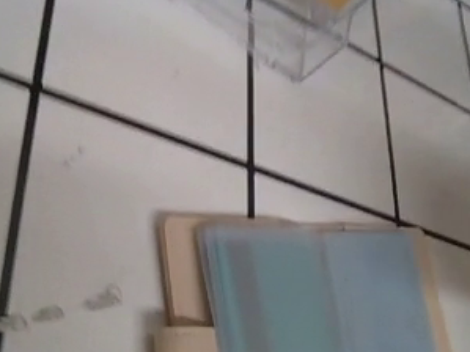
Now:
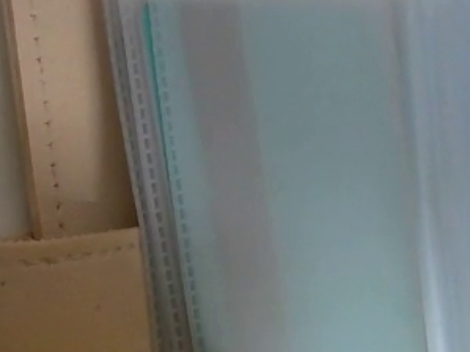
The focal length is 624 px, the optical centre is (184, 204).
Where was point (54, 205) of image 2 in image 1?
[178, 321]
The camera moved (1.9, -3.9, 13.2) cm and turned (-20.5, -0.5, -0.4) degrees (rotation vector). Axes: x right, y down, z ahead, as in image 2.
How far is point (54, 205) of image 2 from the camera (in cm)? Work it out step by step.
Match in image 1: (178, 321)
Lens distortion: small
Without the rotation = (178, 321) rotated by (20.5, 0.5, 0.4) degrees = (183, 95)
Parallax in x = 183 − 54 = 129 px
Pixels from centre = 183 − 184 = -1 px
Depth = (focal length × move right − pixels from centre × move ahead) ÷ parallax = (624 × 1.9 − (-1) × 13.2) ÷ 129 = (1185.6 − (-13.2)) ÷ 129 = 1198.8 ÷ 129 = 9.3 cm
